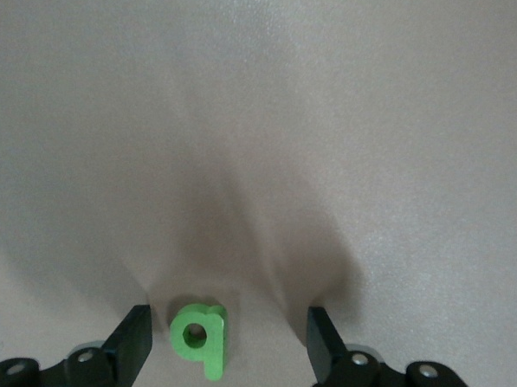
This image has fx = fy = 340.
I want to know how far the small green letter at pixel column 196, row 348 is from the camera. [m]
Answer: 0.145 m
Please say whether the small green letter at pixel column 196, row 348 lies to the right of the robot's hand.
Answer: No
